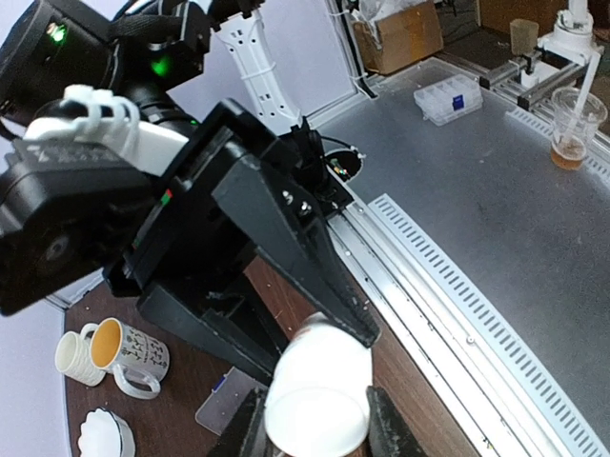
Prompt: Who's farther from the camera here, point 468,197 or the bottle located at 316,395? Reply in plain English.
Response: In this photo, of point 468,197 and the bottle located at 316,395, the more distant one is point 468,197.

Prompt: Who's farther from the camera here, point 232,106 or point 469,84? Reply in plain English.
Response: In this photo, of point 232,106 and point 469,84, the more distant one is point 469,84.

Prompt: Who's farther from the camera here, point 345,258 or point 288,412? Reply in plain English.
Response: In this photo, of point 345,258 and point 288,412, the more distant one is point 345,258.

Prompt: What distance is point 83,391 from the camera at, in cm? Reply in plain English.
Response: The picture puts point 83,391 at a depth of 52.1 centimetres.

